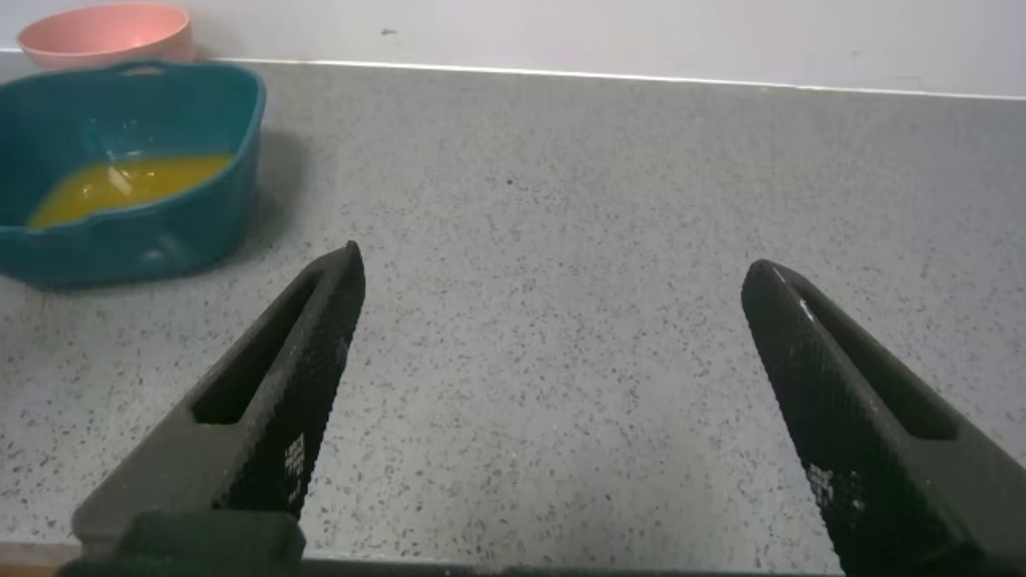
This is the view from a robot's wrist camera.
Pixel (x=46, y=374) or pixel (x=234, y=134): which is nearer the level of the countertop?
It's pixel (x=46, y=374).
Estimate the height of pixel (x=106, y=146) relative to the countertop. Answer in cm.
Its height is 2.3 cm.
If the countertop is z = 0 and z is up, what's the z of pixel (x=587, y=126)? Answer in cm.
It's 0.0 cm up.
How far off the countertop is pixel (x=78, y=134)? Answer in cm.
It's 3.7 cm up.
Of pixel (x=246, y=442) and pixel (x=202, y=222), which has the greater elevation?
Pixel (x=246, y=442) is higher.
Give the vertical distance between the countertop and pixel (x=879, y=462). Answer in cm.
It's 18.7 cm up.
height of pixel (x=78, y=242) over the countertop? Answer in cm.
It's 5.0 cm up.
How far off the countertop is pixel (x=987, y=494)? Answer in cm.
It's 19.3 cm up.
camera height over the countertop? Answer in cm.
The camera is at 25.6 cm.
